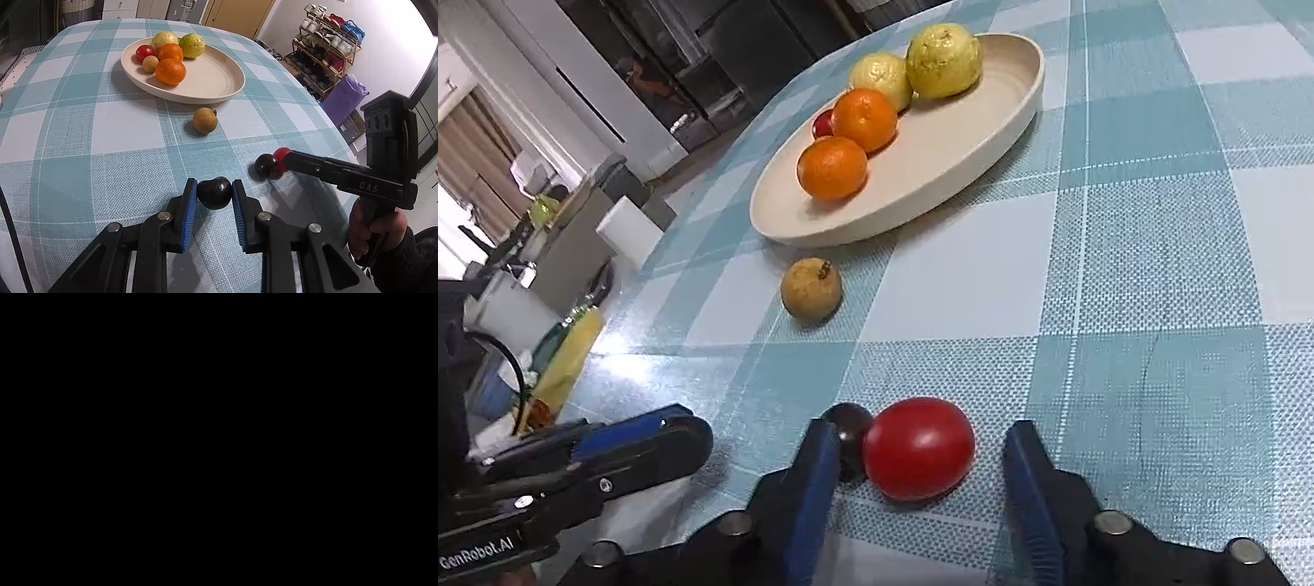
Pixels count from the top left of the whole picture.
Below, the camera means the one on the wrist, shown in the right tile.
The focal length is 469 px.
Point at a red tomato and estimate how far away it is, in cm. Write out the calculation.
Position in the image: (918, 458)
Endpoints: (862, 463), (974, 435)
Apparent span = sqrt((974 - 862)^2 + (463 - 435)^2) = 115 px
Actual span: about 3.1 cm
Depth = focal length * actual span / apparent span = 469 * 3.1 / 115 = 12.6 cm
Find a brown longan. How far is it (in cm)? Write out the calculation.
Position in the image: (812, 290)
Endpoints: (788, 314), (834, 268)
Apparent span = sqrt((834 - 788)^2 + (314 - 268)^2) = 65 px
Actual span: about 2.8 cm
Depth = focal length * actual span / apparent span = 469 * 2.8 / 65 = 20.2 cm
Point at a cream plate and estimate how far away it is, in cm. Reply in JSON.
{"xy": [1020, 113], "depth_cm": 18.3}
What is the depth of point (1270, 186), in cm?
12.9
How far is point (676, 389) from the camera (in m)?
0.238
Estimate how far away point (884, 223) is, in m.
0.195
